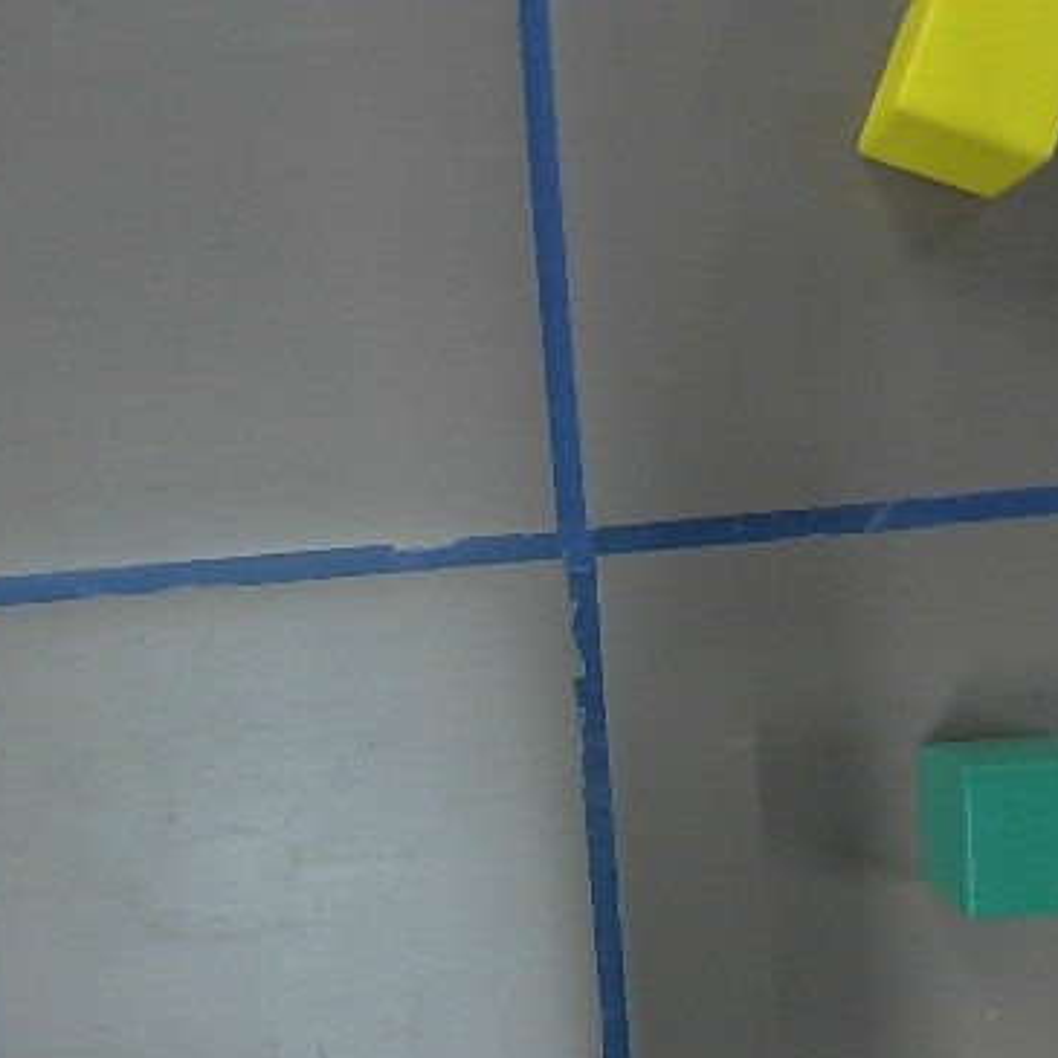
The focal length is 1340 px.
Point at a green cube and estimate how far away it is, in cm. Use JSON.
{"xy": [1021, 813], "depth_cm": 41.7}
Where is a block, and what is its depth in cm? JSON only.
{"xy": [981, 79], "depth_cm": 39.2}
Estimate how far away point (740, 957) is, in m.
0.48
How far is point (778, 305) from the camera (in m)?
0.45
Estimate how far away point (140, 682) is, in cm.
47.1
